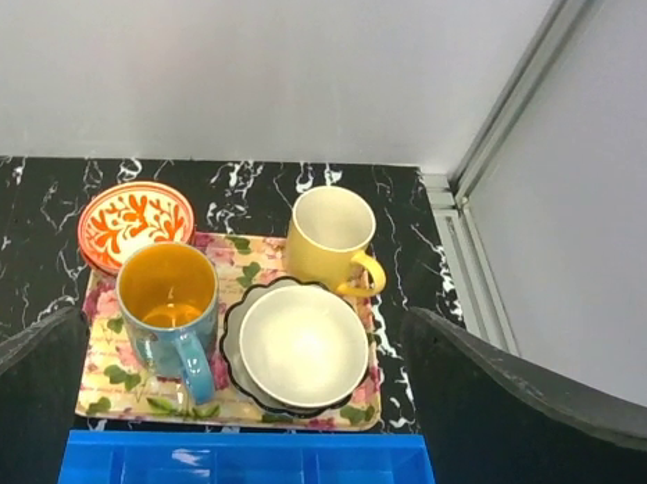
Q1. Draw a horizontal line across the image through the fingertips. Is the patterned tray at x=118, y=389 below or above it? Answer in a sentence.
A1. In the image, the patterned tray at x=118, y=389 is below the fingertips.

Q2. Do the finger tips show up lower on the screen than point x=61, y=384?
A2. No.

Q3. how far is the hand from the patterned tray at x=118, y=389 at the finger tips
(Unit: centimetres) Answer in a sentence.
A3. Right now, the patterned tray at x=118, y=389 is 40.4 centimetres from the gripper tips.

